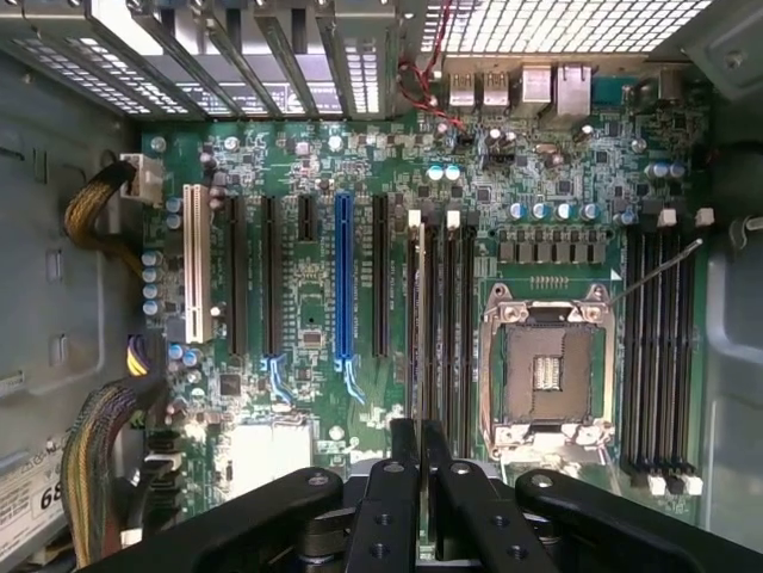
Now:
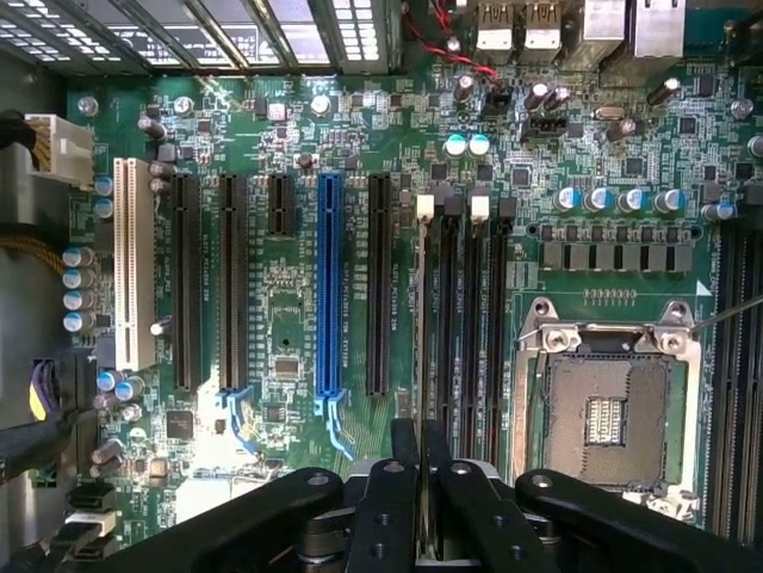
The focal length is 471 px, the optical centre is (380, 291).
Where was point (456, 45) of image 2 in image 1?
[434, 101]
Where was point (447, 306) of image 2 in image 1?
[431, 290]
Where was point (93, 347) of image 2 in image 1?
[163, 327]
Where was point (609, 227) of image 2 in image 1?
[548, 231]
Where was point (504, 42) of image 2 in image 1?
[469, 100]
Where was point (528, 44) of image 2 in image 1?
[486, 102]
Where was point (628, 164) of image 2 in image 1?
[560, 185]
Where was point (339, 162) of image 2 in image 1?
[349, 185]
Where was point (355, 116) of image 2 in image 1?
[361, 151]
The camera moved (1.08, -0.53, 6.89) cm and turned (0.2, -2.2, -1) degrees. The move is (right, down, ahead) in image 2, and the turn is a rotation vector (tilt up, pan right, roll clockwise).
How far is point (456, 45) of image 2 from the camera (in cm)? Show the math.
Match in image 1: (434, 101)
Lens distortion: small
Corrected for the turn = (434, 101) rotated by (-0.2, 2.2, 1) degrees = (456, 103)
Parallax in y = 103 - 45 = 58 px
Pixels from centre = 103 - 291 = -188 px
Depth = (focal length × move down - pixels from centre × move ahead) / parallax = (471 × (-0.53) - (-188) × 6.89) / 58 = (-249.63 - (-1295.32)) / 58 = 1045.69 / 58 = 18.0 cm
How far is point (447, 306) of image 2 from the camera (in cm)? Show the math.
Match in image 1: (431, 290)
Lens distortion: small
Corrected for the turn = (431, 290) rotated by (-0.2, 2.2, 1) degrees = (449, 293)
Parallax in y = 293 - 306 = -13 px
Pixels from centre = 293 - 291 = 2 px
Depth = (focal length × move down - pixels from centre × move ahead) / parallax = (471 × (-0.53) - 2 × 6.89) / (-13) = (-249.63 - 13.78) / (-13) = -263.41 / (-13) = 20.3 cm
